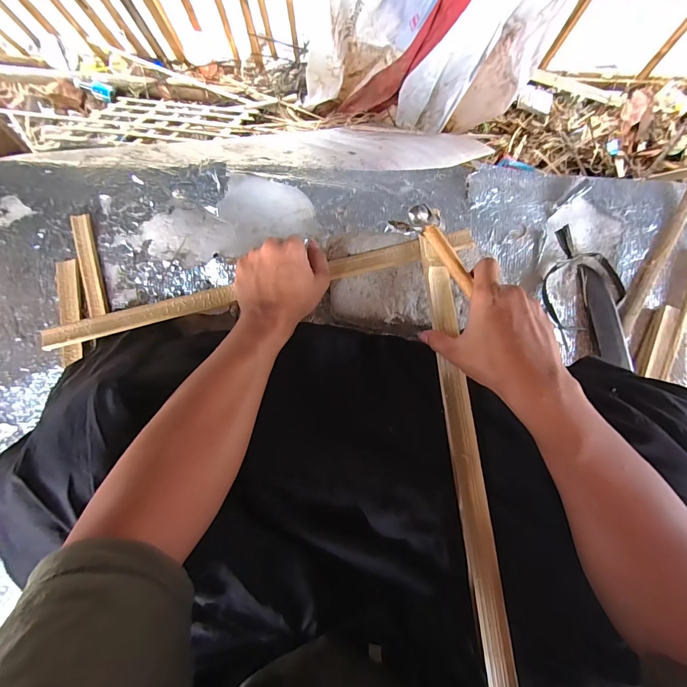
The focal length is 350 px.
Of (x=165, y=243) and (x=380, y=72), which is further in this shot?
(x=380, y=72)

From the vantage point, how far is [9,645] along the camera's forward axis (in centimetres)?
17.1

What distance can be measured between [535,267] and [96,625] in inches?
23.54

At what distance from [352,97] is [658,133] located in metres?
0.884

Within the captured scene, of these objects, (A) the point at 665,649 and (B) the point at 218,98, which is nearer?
(A) the point at 665,649

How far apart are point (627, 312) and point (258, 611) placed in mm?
601

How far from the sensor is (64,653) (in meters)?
0.165

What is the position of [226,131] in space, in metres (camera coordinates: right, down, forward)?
(-0.356, -0.643, 1.049)

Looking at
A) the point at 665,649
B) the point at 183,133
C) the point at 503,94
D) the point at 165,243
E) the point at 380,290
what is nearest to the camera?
the point at 665,649

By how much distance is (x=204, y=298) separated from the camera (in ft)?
1.342

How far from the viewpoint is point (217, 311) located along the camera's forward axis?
51.6cm

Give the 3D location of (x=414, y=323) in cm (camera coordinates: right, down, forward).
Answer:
(8.7, -2.5, 42.5)

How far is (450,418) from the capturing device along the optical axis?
1.179ft

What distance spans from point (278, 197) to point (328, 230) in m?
0.093

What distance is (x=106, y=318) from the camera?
406 mm

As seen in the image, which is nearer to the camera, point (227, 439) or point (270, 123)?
point (227, 439)

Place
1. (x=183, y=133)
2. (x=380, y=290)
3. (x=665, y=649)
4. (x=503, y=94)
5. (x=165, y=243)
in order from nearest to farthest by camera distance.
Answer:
(x=665, y=649), (x=380, y=290), (x=165, y=243), (x=503, y=94), (x=183, y=133)

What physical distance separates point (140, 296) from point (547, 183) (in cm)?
63.7

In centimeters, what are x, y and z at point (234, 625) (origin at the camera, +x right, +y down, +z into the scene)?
(-9.6, 24.9, 30.6)

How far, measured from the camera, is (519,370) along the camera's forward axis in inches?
11.25

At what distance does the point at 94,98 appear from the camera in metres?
1.174

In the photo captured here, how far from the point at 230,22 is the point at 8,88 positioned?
921 mm

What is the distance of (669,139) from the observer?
986mm
